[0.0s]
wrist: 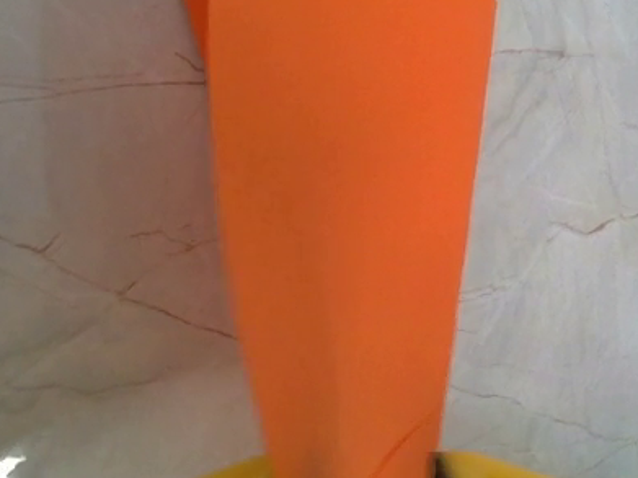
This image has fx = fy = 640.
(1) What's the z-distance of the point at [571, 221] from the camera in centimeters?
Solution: 18 cm
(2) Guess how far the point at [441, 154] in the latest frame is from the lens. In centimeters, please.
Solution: 14 cm
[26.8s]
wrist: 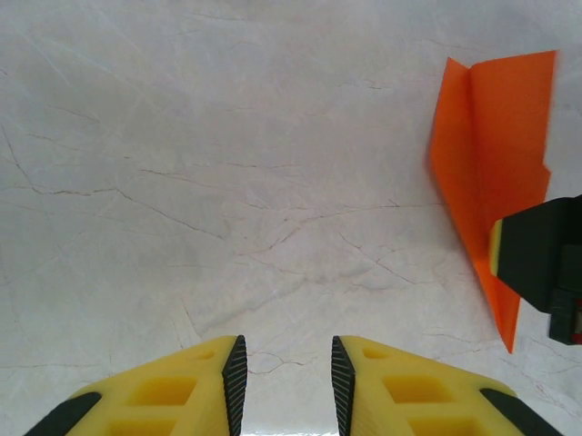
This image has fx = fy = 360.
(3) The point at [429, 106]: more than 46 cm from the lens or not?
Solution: No
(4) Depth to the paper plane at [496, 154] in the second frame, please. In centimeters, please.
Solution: 24 cm
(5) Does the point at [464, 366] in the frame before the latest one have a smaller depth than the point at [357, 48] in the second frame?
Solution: Yes
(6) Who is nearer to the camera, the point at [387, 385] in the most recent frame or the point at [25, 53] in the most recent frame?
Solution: The point at [387, 385] in the most recent frame
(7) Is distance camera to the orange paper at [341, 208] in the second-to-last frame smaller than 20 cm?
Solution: Yes
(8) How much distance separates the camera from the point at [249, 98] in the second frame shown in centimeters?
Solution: 21 cm
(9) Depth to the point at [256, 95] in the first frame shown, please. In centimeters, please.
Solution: 11 cm
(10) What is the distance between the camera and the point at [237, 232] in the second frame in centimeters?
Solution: 20 cm
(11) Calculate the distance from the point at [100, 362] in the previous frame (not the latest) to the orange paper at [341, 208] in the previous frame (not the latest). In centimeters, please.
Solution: 5 cm
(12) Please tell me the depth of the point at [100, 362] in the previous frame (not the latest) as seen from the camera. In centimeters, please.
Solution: 11 cm
